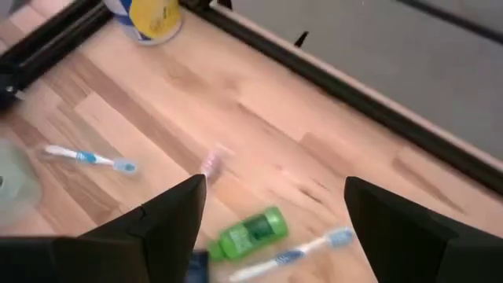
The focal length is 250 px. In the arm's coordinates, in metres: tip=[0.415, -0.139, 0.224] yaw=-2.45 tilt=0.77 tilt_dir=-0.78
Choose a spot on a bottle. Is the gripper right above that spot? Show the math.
Bottle: pixel (262, 228)
Going straight down, the gripper lands at: (275, 228)
Error right in the picture ≈ -0.016 m
Error up in the picture ≈ 0.000 m
Picture right, in the arm's axes = (cos(yaw), sin(yaw)) = (cos(-2.45), sin(-2.45)) = (-0.770, -0.638)
Picture up, in the arm's axes = (-sin(yaw), cos(yaw)) = (0.638, -0.770)
Move = error right × picture right + error up × picture up = -0.016 × (-0.770, -0.638) + 0.000 × (0.638, -0.770) = (0.012, 0.010) m
Target = tip + move = (0.415, -0.139) + (0.012, 0.010) = (0.427, -0.129) m
Length of the move = √(0.012² + 0.010²) = 0.016 m
Lined up (within 0.02 m)? 0.016 < 0.02, so yes
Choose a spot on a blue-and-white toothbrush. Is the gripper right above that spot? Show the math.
Blue-and-white toothbrush: pixel (121, 164)
Going straight down, the gripper lands at: (275, 228)
Error right in the picture ≈ -0.218 m
Error up in the picture ≈ 0.087 m
Picture right, in the arm's axes = (cos(yaw), sin(yaw)) = (cos(-2.45), sin(-2.45)) = (-0.770, -0.638)
Picture up, in the arm's axes = (-sin(yaw), cos(yaw)) = (0.638, -0.770)
Move = error right × picture right + error up × picture up = -0.218 × (-0.770, -0.638) + 0.087 × (0.638, -0.770) = (0.223, 0.072) m
Target = tip + move = (0.415, -0.139) + (0.223, 0.072) = (0.638, -0.067) m
Length of the move = √(0.223² + 0.072²) = 0.234 m
Lined up (within 0.02 m)? 0.234 ≥ 0.02, so no
